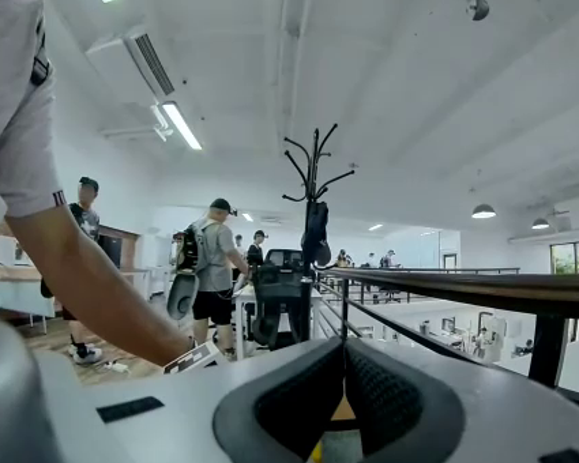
i need the depth for the surface at (493,181)
I need it in meters.
4.40 m
Distance of the surface at (395,87) from the lens in meters?
2.69 m
What's the z-distance of the surface at (450,76) from the camera in meters?
2.12 m
Is the surface at (312,206) or the surface at (307,48) the nearer one?
the surface at (312,206)
